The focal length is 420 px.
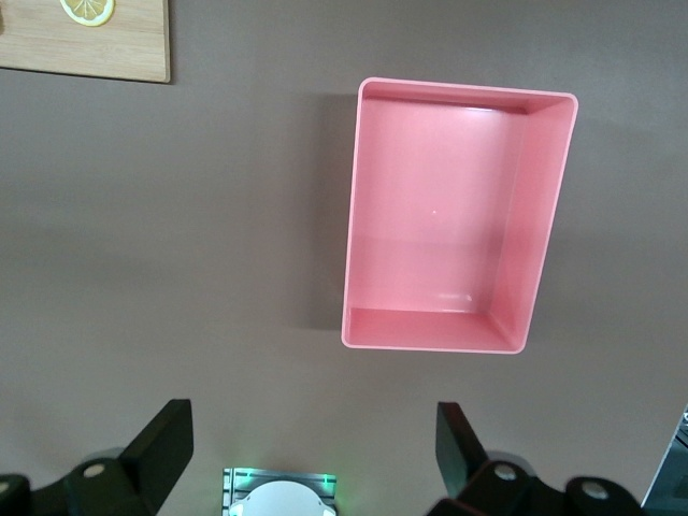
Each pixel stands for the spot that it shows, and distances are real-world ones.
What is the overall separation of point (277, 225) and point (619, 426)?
2.190 ft

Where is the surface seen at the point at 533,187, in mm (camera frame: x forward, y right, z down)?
(525, 237, -92)

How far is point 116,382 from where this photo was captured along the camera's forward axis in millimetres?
650

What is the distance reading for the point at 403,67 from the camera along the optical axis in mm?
522

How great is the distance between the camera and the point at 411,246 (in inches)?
23.43

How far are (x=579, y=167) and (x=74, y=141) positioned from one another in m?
0.677

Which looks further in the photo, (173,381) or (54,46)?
(173,381)

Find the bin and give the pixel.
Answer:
[355, 215]

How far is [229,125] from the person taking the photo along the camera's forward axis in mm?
537

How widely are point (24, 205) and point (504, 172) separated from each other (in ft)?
2.154

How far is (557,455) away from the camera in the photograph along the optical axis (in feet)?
2.372

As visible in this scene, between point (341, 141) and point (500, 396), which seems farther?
point (500, 396)

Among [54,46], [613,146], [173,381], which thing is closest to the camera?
[54,46]

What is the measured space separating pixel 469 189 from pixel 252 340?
1.270ft

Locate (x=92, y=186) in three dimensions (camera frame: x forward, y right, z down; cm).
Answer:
(55.6, -34.2, -9.9)

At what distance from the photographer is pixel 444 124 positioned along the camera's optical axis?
545 mm

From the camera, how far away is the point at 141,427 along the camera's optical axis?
67.9cm

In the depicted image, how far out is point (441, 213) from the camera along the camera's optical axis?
22.88 inches
